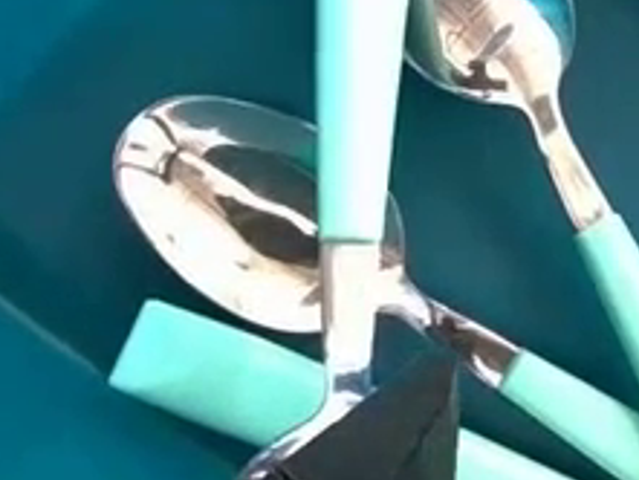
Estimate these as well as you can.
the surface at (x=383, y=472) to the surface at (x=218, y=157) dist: 10.5 cm
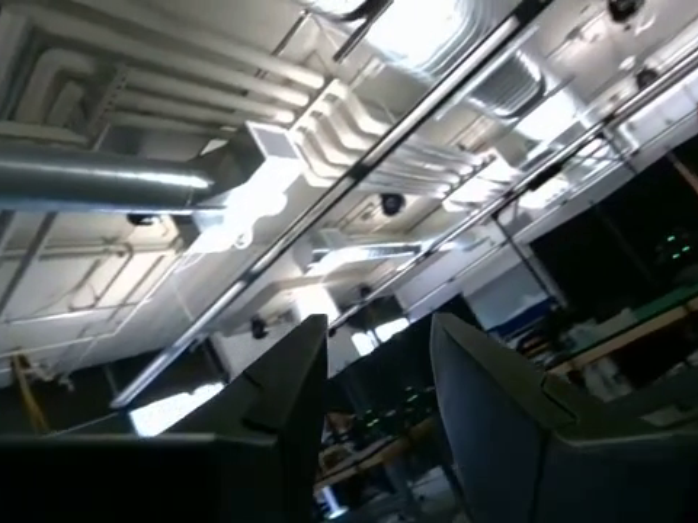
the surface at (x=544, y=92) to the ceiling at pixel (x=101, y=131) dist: 332.0 cm
